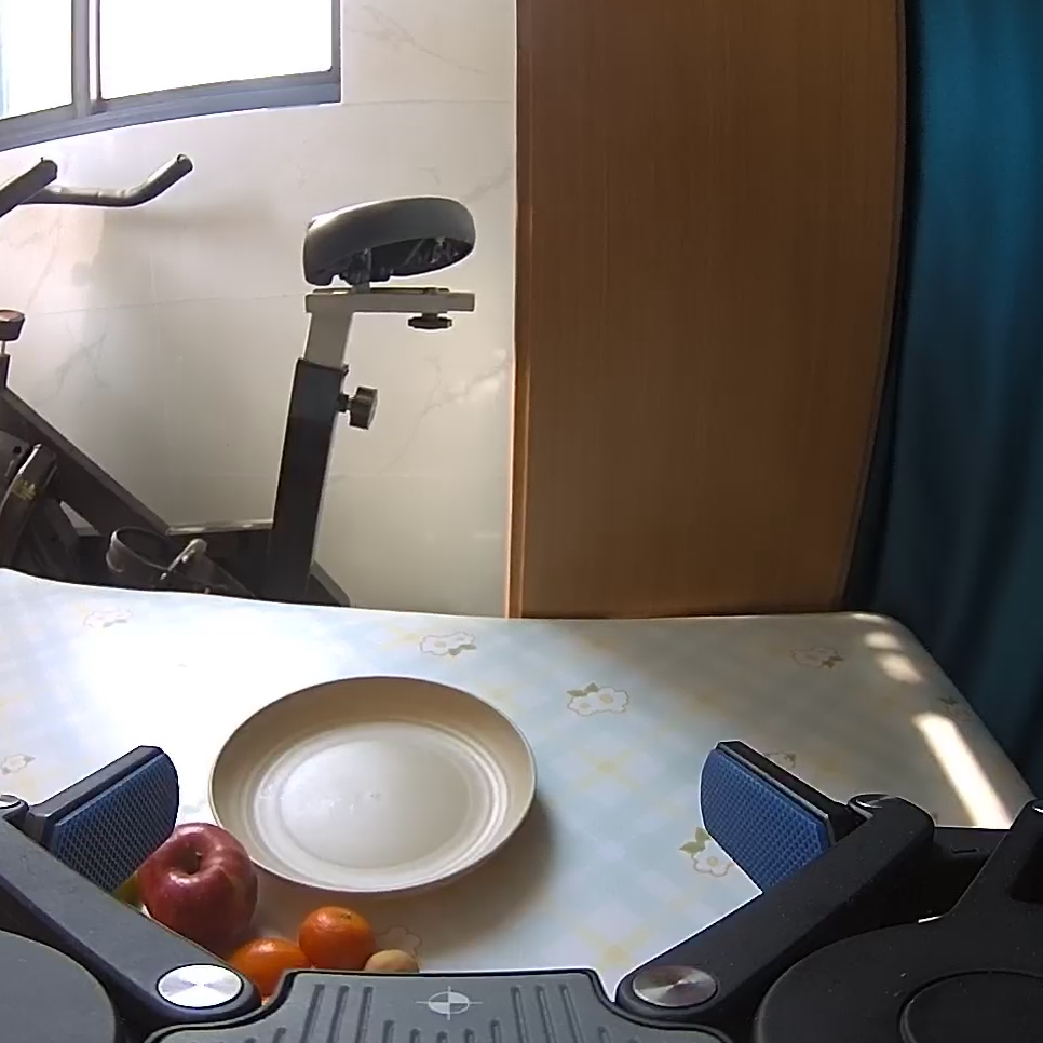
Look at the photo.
[request] Does the right side of the frame lie nearer to the plate located at (x=353, y=784) than the left side does?
[reply] no
[request] Scanning the photo from its right edge to its left, does the centre come after or before the apple?
[reply] before
